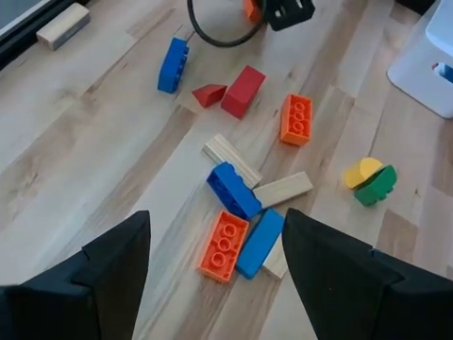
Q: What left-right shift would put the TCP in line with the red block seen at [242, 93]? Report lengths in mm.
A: Right by 58 mm.
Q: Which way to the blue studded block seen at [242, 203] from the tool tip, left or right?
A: Right.
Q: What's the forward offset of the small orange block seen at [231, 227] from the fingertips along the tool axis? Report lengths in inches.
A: 7 in.
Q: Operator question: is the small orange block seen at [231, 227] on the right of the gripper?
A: Yep.
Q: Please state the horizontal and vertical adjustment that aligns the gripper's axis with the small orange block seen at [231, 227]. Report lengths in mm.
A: Right by 36 mm, then down by 107 mm.
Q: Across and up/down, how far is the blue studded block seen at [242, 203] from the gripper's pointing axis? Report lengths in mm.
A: Right by 47 mm, then down by 84 mm.
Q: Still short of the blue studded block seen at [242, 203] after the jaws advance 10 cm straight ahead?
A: Yep.
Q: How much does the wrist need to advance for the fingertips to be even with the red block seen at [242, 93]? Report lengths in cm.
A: 30 cm.
